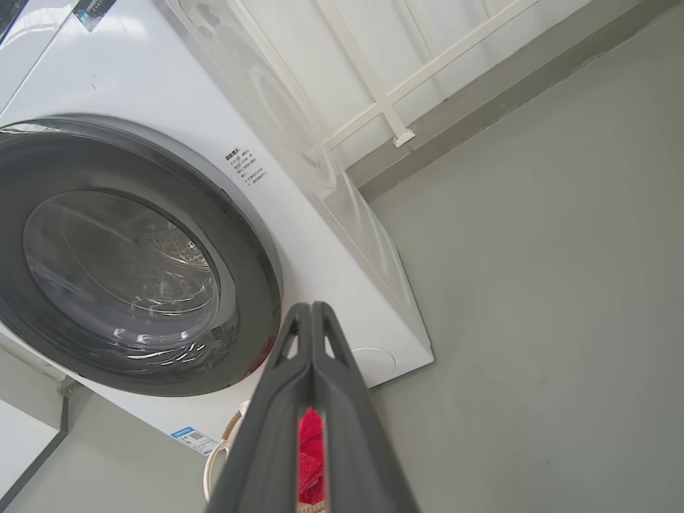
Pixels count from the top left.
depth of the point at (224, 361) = 557 mm.
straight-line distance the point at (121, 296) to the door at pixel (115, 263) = 75 mm.
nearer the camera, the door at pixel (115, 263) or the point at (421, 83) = The door at pixel (115, 263).
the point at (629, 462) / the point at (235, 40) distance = 762 mm.
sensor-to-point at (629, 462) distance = 397 mm.
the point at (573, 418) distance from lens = 464 mm.
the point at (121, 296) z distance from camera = 581 mm.
